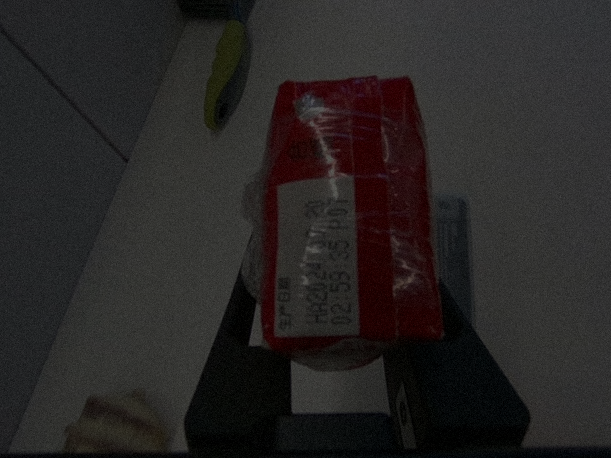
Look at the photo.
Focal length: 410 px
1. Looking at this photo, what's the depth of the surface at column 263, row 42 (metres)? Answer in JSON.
{"value_m": 0.429}
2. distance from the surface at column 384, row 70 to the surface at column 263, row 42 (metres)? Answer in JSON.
{"value_m": 0.136}
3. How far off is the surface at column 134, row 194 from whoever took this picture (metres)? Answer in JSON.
{"value_m": 0.375}
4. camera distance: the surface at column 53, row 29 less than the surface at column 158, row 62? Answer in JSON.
{"value": true}
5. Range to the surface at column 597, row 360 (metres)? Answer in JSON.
{"value_m": 0.250}
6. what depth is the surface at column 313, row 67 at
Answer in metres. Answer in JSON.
{"value_m": 0.399}
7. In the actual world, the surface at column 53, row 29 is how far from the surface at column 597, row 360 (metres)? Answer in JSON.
{"value_m": 0.433}
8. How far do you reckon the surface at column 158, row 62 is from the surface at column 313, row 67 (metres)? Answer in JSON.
{"value_m": 0.163}
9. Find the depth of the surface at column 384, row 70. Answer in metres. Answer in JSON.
{"value_m": 0.380}
